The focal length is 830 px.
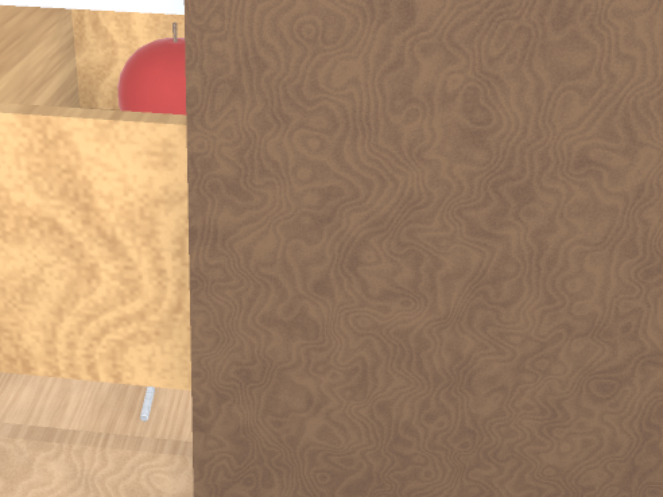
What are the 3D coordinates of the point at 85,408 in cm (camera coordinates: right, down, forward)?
(-14.6, 9.5, 48.0)

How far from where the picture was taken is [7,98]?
403mm

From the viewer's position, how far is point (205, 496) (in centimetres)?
31.0

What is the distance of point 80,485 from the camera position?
0.329 metres

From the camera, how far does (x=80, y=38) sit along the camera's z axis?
49.9 centimetres

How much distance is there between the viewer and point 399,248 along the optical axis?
0.828 feet

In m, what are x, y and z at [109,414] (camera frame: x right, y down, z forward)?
(-0.131, 0.098, 0.478)

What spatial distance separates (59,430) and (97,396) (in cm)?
17.1

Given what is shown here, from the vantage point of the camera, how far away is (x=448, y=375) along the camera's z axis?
0.276 metres

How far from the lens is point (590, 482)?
29.7cm

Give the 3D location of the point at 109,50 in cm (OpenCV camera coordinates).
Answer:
(-13.7, -12.3, 50.2)

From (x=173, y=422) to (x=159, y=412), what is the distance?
0.012m

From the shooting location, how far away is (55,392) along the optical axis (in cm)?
49.0

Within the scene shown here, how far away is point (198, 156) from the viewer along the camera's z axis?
0.239 metres
